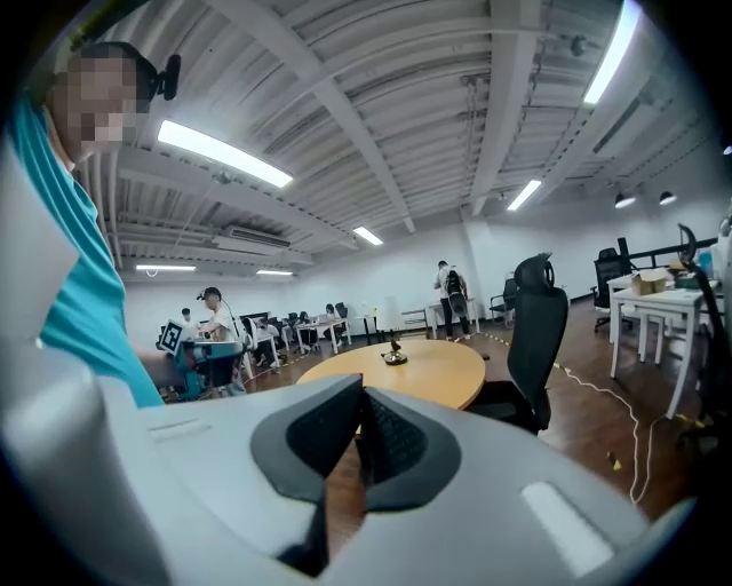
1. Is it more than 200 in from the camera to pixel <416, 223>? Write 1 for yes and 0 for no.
0
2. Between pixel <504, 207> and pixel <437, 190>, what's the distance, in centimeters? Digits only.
198.9
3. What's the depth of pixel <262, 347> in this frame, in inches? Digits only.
117.8
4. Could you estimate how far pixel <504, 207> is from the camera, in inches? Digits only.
134.8
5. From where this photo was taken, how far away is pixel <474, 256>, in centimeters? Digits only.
363.7
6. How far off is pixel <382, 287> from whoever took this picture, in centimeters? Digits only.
434.3
